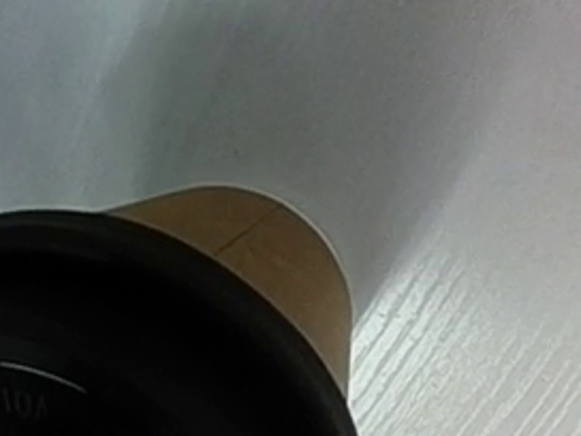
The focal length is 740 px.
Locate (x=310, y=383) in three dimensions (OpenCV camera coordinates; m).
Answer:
(0.003, 0.024, 0.104)

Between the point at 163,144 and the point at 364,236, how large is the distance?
0.057 m

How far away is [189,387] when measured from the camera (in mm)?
95

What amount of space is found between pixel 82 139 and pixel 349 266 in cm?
7.9

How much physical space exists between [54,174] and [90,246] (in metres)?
0.107

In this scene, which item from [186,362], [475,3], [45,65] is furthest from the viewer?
[45,65]

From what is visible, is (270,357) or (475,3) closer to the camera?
(270,357)

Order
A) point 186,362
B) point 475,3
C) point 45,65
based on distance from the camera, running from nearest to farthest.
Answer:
1. point 186,362
2. point 475,3
3. point 45,65

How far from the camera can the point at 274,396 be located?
0.337ft

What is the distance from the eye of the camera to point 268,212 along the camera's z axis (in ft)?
0.576

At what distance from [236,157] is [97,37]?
0.049 metres

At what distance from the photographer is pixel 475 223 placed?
17.7cm

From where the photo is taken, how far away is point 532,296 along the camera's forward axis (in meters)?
0.178

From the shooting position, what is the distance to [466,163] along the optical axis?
174mm

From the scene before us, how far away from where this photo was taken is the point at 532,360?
0.182 metres

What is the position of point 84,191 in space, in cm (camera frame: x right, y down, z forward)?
(-5.7, -0.7, 19.7)

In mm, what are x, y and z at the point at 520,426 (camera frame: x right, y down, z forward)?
(63, 56, 187)

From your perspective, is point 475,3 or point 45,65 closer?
point 475,3

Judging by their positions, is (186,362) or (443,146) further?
(443,146)

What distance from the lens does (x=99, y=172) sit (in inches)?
7.67

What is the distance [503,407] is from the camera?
187 millimetres

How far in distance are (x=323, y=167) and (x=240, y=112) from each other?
2.5 cm

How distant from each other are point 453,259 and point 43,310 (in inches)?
4.47
